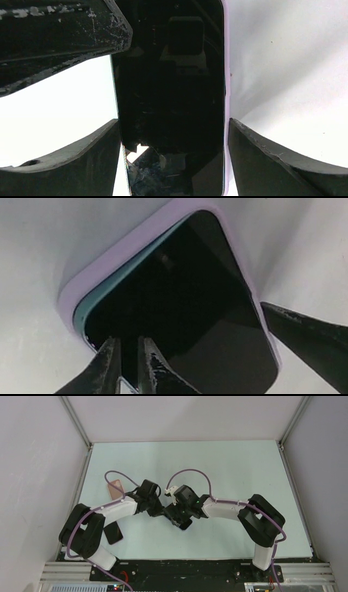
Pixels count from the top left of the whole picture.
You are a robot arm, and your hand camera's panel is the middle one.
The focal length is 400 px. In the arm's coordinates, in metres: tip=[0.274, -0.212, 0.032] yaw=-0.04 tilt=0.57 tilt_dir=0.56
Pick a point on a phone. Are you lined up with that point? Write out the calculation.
Phone: pixel (190, 305)
Going straight down, the gripper lands at: (112, 323)
Gap right in the image ≈ 0.037 m
Gap up in the image ≈ -0.005 m, after correcting for the viewing angle (in raw pixels, the point is above the landing spot)
Image right, in the arm's axes = (cos(yaw), sin(yaw)) = (cos(-0.04), sin(-0.04)) = (0.999, -0.040)
Image up, in the arm's axes = (-sin(yaw), cos(yaw)) = (0.040, 0.999)
Move = gap right × image right + gap up × image up = 0.037 × (0.999, -0.040) + (-0.005) × (0.040, 0.999) = (0.037, -0.006) m
Goal = tip + move = (0.274, -0.212) + (0.037, -0.006) = (0.311, -0.218) m
Length of the move = √(0.037² + (-0.006)²) = 0.037 m
Lined up (within 0.02 m)? 0.037 ≥ 0.02, so no
